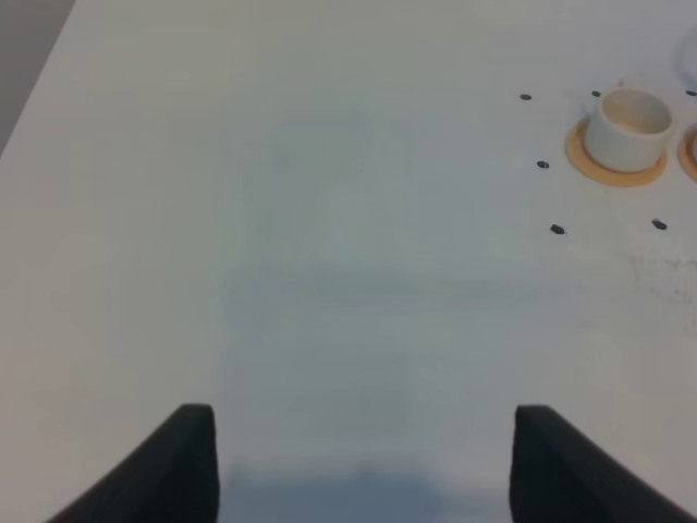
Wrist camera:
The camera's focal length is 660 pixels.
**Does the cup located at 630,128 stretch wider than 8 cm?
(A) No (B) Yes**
A

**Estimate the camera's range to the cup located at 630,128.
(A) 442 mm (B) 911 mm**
A

